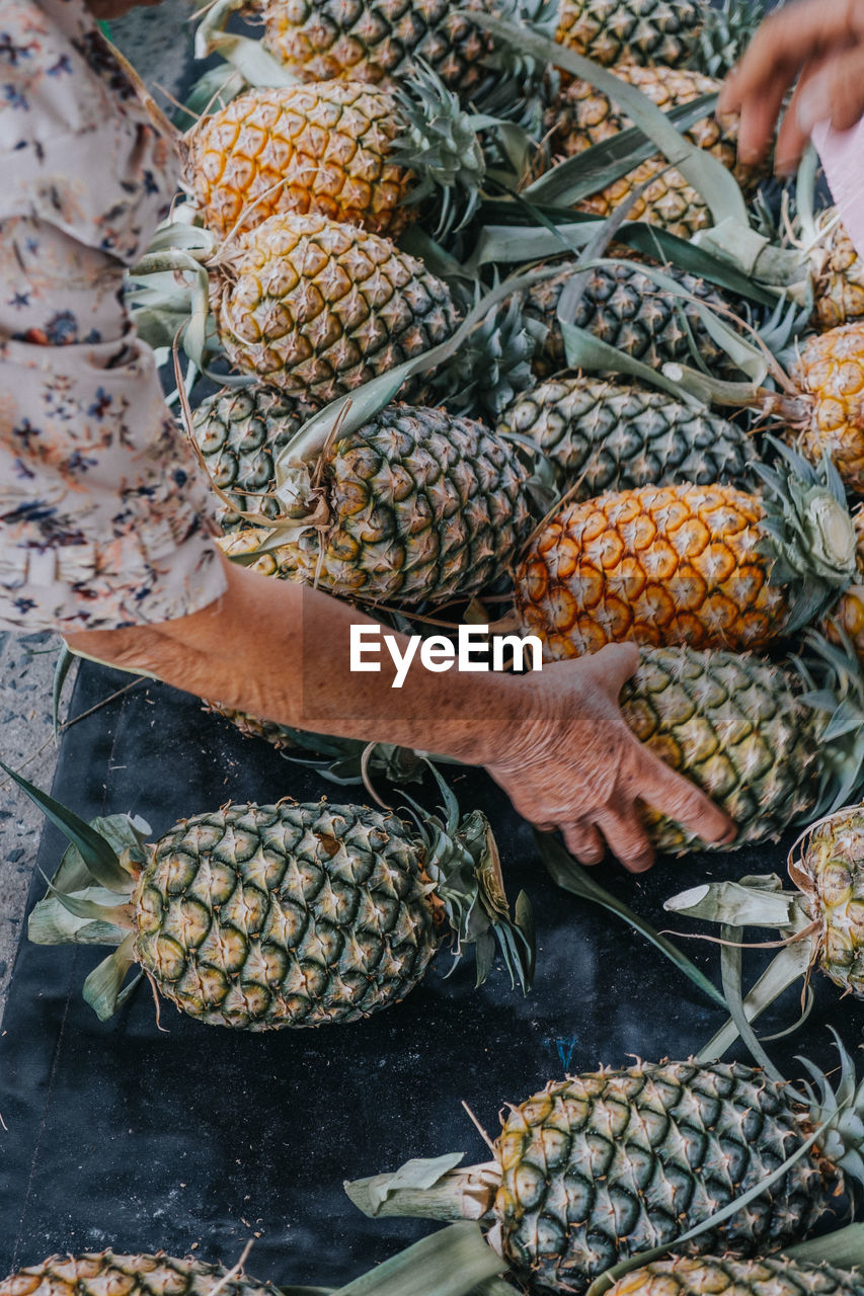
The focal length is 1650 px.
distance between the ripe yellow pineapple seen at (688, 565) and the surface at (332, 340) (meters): 0.250
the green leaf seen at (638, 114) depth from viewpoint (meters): 1.078
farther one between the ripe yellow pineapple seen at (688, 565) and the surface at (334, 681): ripe yellow pineapple seen at (688, 565)
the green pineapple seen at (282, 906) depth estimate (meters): 0.862
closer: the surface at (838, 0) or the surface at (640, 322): surface at (838, 0)
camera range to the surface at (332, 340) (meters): 0.985
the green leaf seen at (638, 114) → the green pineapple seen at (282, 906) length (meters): 0.572
